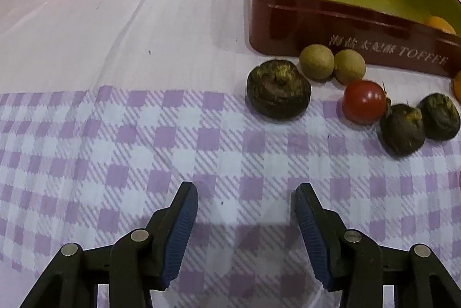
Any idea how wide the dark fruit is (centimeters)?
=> about 3.4 centimeters
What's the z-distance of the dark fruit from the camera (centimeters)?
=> about 13.4 centimeters
